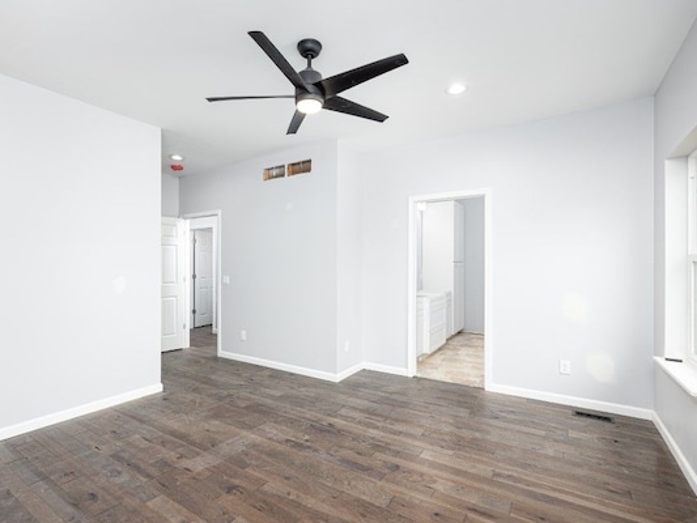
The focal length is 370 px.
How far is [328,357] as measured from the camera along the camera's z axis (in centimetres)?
426

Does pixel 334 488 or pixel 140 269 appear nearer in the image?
pixel 334 488

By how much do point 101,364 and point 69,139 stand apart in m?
2.03

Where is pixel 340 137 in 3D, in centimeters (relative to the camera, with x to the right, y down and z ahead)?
(-10, -139, 415)

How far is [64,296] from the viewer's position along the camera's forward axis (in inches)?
118

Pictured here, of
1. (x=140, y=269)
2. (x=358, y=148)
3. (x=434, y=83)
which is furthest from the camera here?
(x=358, y=148)

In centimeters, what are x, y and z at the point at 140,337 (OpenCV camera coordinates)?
(-211, 77, 359)

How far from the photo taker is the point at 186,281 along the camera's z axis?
567cm

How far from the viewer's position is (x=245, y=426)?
9.86 ft

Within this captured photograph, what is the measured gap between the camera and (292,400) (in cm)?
361

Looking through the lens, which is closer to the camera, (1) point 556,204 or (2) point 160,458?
(2) point 160,458

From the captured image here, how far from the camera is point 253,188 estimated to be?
4.90 m

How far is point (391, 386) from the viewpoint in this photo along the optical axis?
4.11m

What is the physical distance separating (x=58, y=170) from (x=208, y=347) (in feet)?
11.7

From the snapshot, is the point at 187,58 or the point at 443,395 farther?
the point at 443,395

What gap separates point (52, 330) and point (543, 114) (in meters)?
4.79

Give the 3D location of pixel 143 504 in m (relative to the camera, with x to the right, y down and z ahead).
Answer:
(-1.16, 1.37, 2.01)

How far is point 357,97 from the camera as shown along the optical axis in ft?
10.3

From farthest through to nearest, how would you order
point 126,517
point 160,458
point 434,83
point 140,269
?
point 140,269, point 434,83, point 160,458, point 126,517

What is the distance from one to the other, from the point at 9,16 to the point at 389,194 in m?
3.61

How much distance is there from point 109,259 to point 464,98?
11.6ft

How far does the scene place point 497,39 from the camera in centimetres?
240

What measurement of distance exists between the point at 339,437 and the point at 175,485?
1202mm
